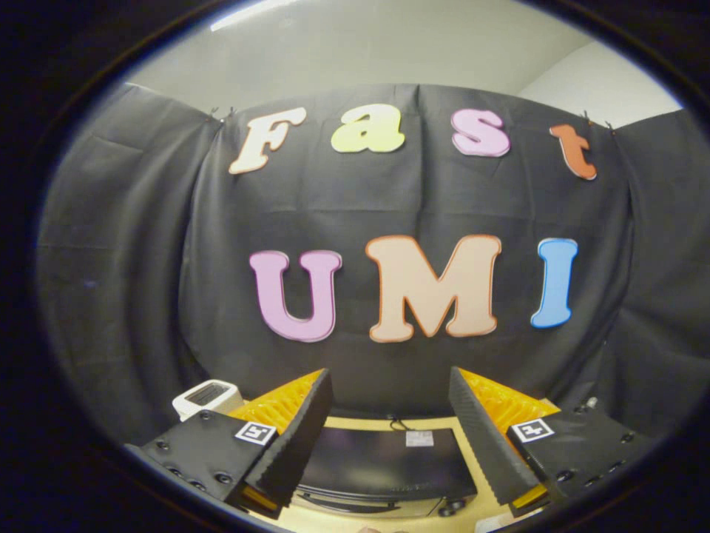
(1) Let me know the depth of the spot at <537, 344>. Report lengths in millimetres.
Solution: 553 mm
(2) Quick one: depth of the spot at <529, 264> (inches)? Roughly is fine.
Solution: 22 in
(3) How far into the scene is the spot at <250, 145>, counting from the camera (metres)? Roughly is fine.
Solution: 0.82 m
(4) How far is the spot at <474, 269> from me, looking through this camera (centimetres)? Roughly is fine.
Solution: 59 cm
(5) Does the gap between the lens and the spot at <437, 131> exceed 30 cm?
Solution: Yep
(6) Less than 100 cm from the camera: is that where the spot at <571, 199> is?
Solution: Yep
